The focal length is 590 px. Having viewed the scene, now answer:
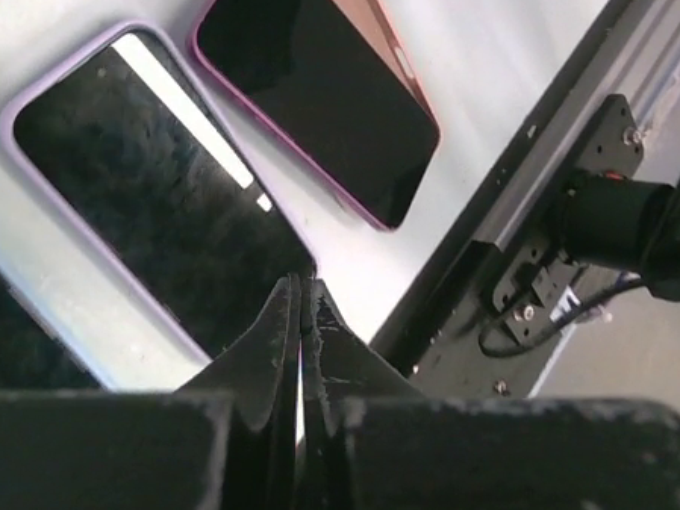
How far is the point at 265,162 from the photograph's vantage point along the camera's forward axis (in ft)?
0.918

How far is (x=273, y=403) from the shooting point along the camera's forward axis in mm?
75

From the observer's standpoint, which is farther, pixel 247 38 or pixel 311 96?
pixel 311 96

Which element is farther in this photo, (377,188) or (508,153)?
(508,153)

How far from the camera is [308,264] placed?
0.953 ft

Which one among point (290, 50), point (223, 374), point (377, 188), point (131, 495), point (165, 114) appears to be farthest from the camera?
point (377, 188)

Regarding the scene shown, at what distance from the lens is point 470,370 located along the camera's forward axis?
15.88 inches

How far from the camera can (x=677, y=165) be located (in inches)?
21.41

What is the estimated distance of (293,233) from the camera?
0.925 ft

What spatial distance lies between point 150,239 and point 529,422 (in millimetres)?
224

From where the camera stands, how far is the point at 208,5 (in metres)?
0.230

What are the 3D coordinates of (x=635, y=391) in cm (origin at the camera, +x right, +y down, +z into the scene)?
(27.4, 12.6, 57.0)

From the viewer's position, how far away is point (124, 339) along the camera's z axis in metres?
0.251

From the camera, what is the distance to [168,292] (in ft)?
0.818

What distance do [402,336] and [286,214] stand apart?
0.130 meters

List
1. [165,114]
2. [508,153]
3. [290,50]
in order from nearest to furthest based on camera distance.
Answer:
[165,114] → [290,50] → [508,153]

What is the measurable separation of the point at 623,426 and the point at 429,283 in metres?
0.343

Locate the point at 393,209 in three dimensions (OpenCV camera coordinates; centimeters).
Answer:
(2.7, -2.4, 31.0)

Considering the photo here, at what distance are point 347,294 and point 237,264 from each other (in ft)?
0.267

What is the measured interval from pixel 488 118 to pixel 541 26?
7.9 centimetres

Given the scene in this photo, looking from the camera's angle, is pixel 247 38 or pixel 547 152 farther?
pixel 547 152

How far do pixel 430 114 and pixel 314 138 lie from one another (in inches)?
3.39

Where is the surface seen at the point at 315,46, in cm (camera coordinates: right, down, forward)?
(-1.1, -9.6, 26.7)
